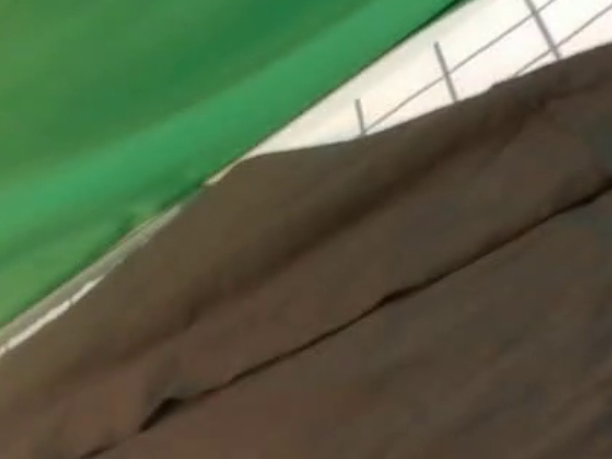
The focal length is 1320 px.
Question: Camera distance of the spot at pixel (533, 124)?
Answer: approximately 53.3 centimetres

Question: In this picture, how far from the camera is the spot at pixel (447, 259)?
Answer: approximately 51.1 centimetres

Question: Which is nearer to us in this shot, the spot at pixel (6, 110) or the spot at pixel (389, 363)?
Answer: the spot at pixel (389, 363)

Question: Is the spot at pixel (330, 414) at a shallower depth than the spot at pixel (269, 85)? (Y/N)
Answer: Y

Question: How far is the spot at pixel (533, 124) from the spot at pixel (447, 259)?
Answer: approximately 6.8 centimetres

Question: Range to the spot at pixel (100, 67)?
Answer: approximately 68.1 centimetres

